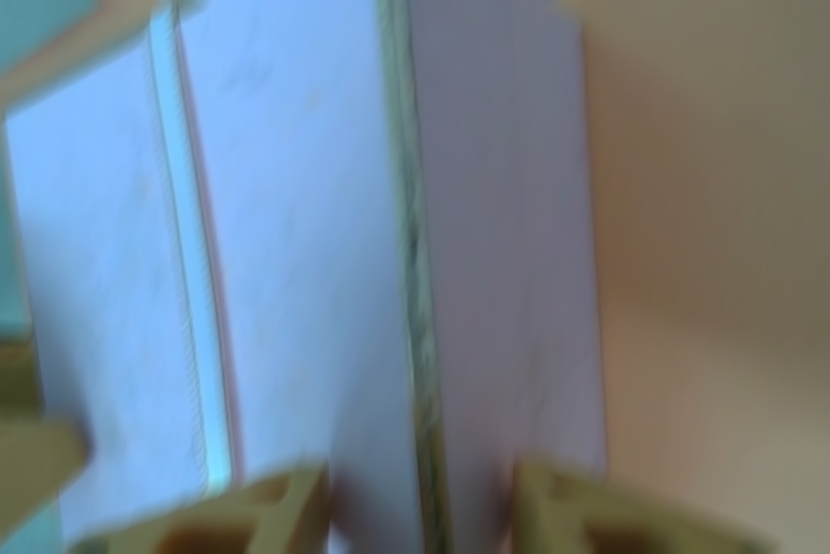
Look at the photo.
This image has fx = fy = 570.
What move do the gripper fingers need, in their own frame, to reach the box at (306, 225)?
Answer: Left 1.8 centimetres, up 3.9 centimetres and forward 1.6 centimetres.
